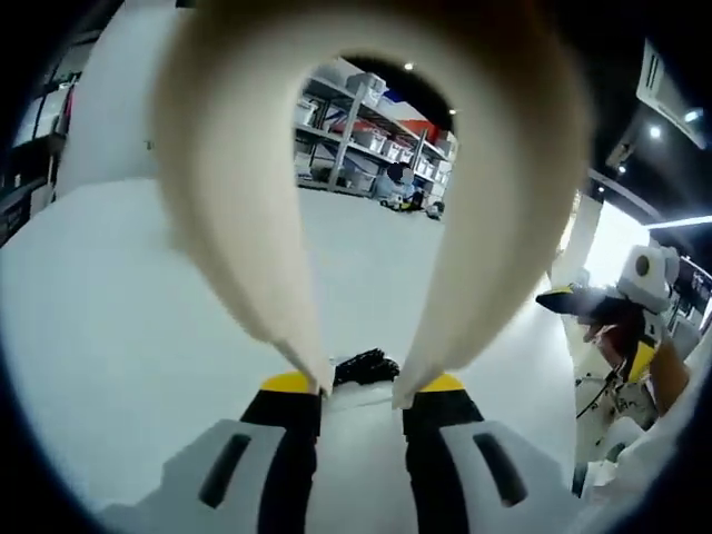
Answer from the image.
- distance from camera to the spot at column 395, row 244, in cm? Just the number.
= 52.4
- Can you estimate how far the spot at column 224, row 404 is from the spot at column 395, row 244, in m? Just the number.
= 0.472
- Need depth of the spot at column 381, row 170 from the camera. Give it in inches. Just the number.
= 141.0
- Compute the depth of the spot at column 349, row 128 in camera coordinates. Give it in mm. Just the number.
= 2234
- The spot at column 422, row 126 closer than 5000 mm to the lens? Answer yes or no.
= yes
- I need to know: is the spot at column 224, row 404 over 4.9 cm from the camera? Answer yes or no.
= yes
